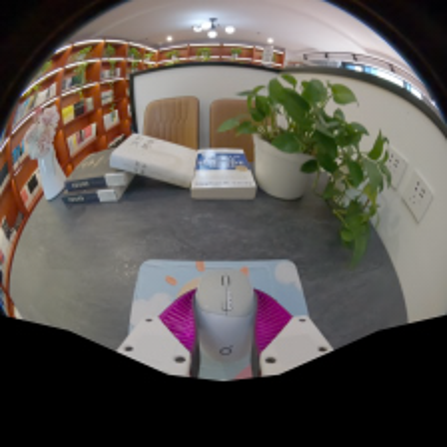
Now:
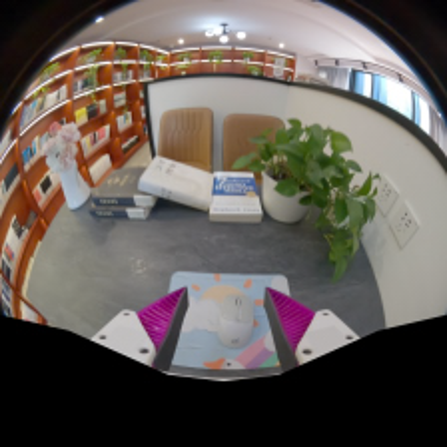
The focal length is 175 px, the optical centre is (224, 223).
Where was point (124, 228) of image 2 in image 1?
[94, 213]
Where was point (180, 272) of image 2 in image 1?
[152, 260]
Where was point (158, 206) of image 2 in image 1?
[133, 186]
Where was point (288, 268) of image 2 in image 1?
[294, 251]
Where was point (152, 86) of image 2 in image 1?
[138, 78]
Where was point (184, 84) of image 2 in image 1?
[170, 74]
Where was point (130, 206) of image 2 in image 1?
[102, 187]
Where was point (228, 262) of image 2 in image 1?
[215, 246]
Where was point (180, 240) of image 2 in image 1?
[154, 221]
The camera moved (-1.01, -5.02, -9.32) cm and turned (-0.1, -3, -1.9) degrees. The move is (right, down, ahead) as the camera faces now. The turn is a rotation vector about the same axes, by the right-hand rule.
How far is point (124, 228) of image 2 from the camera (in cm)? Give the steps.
In image 1: (94, 213)
Lens distortion: too large to triangulate
Depth by eye: about 44.6 cm
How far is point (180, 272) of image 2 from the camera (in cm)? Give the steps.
In image 1: (152, 260)
Lens distortion: too large to triangulate
Depth by eye: about 36.4 cm
